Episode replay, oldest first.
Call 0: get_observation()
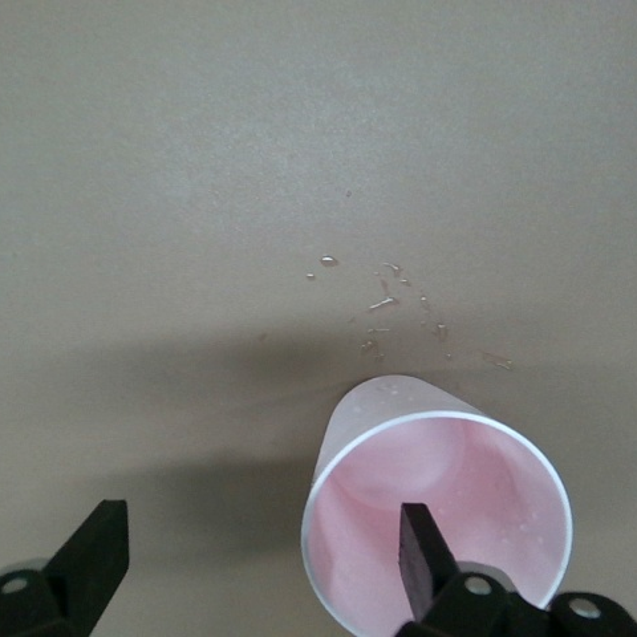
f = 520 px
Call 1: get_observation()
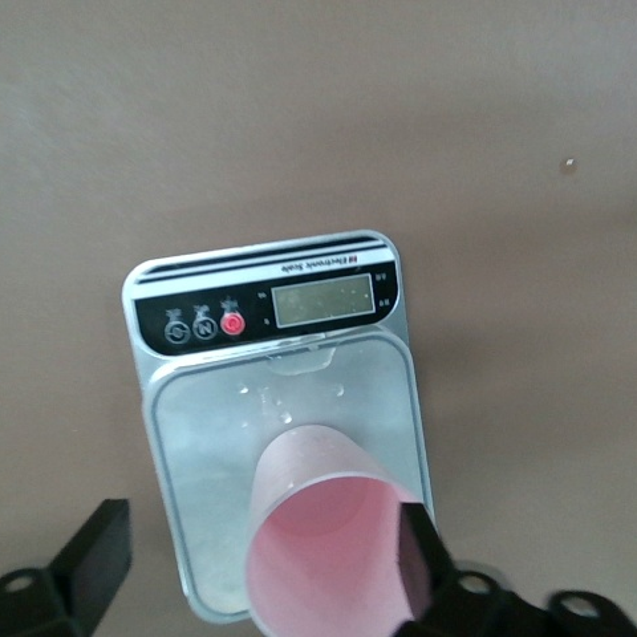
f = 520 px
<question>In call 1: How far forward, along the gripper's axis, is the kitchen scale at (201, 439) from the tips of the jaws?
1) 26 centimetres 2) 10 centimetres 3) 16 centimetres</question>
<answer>2</answer>
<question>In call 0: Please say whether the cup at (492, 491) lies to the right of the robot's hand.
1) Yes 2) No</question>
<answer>1</answer>
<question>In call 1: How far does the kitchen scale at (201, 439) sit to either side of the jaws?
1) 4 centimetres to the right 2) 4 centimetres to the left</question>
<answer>2</answer>
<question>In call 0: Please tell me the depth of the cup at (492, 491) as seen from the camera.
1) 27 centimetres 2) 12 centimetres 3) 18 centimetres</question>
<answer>3</answer>
